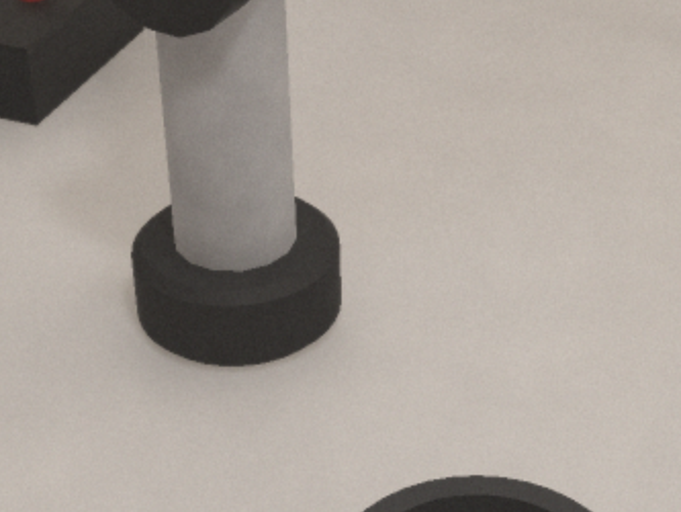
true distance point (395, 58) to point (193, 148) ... 256 millimetres
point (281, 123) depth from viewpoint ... 656 millimetres
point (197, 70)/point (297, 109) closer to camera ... point (197, 70)
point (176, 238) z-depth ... 686 millimetres
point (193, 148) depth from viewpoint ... 652 millimetres
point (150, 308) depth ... 686 millimetres
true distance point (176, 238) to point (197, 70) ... 80 millimetres
